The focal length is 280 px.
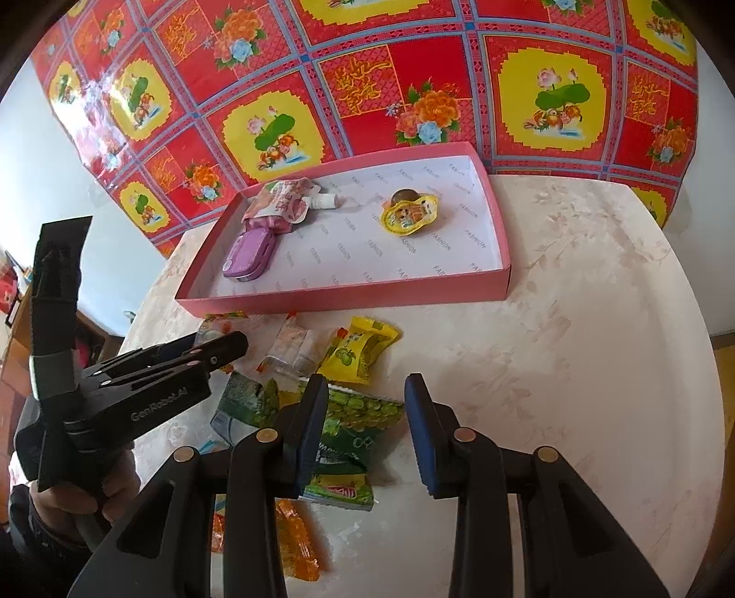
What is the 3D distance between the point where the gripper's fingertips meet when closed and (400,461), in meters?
0.048

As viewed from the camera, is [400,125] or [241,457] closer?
[241,457]

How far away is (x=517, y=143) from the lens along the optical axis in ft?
0.711

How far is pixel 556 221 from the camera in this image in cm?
18.7

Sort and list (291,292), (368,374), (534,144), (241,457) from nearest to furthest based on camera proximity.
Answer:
(241,457)
(368,374)
(291,292)
(534,144)

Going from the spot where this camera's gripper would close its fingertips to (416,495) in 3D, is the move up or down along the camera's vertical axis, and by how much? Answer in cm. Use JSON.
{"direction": "down", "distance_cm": 6.0}

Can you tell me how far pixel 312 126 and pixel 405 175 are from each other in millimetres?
111

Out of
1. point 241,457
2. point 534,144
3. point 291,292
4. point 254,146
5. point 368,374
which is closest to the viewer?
point 241,457

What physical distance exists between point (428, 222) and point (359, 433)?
154mm

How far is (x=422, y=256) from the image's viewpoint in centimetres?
20.6

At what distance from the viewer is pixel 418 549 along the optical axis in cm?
10.2

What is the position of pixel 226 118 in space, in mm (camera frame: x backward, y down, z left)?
(-230, -209, 157)

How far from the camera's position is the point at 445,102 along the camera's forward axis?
0.201m

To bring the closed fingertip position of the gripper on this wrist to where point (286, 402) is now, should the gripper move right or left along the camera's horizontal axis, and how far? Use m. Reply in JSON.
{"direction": "left", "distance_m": 0.047}

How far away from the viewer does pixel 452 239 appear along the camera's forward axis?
207mm

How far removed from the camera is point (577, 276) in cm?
15.6

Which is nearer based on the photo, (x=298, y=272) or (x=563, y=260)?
(x=563, y=260)

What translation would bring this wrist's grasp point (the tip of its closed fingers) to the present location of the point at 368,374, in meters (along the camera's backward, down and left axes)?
(-0.026, 0.001, 0.001)

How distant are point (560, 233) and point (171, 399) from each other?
274mm

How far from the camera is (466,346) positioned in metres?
0.160

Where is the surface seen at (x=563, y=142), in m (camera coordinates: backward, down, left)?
(-0.195, -0.166, -0.196)

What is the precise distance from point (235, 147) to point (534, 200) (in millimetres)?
323

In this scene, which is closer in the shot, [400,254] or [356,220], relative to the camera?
[400,254]

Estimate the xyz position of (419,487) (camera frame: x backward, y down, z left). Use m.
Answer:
(-0.122, 0.092, -0.026)

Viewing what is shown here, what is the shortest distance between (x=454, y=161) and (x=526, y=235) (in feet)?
0.379

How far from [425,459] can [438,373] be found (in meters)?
0.084

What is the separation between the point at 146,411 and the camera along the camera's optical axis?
0.293 feet
